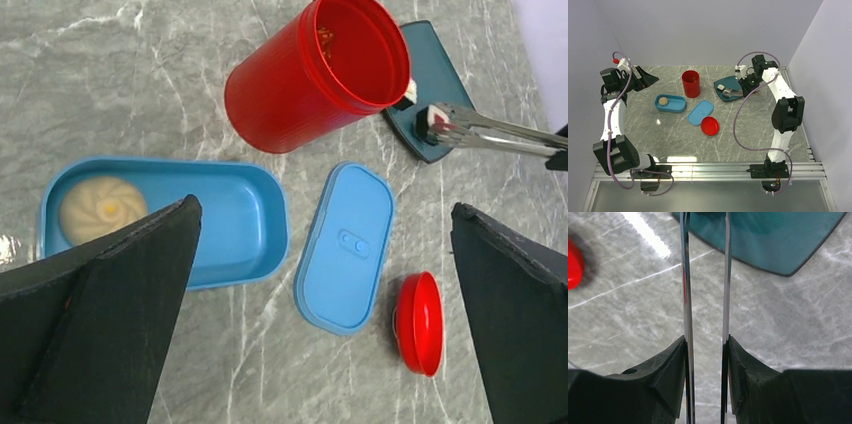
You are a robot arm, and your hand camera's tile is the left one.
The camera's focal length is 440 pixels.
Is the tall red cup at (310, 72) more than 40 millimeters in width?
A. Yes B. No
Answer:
A
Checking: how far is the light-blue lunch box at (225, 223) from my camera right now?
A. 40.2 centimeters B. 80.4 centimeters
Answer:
A
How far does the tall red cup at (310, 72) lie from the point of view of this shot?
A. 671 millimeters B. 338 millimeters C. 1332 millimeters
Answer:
B
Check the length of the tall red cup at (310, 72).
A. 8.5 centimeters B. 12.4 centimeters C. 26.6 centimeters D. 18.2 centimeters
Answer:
D
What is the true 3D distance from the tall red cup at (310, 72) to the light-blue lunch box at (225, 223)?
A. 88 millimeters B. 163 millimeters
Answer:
B
